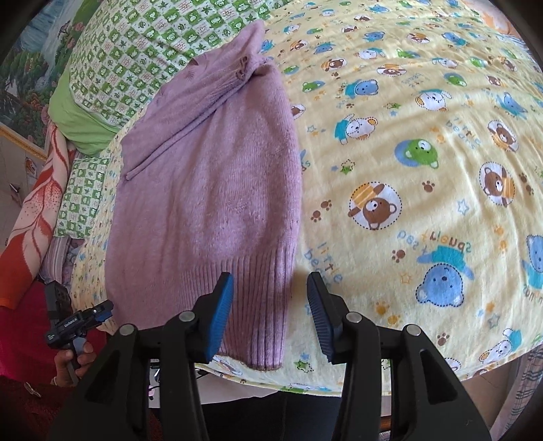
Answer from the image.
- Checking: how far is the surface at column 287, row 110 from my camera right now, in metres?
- 0.180 metres
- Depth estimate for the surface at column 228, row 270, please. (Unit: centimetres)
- 14.5 centimetres
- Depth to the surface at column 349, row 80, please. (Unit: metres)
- 0.162 metres
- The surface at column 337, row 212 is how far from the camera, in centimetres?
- 12.3 centimetres
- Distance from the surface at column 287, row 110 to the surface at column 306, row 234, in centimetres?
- 12.5 centimetres
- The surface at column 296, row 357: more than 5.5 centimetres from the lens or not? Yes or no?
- yes
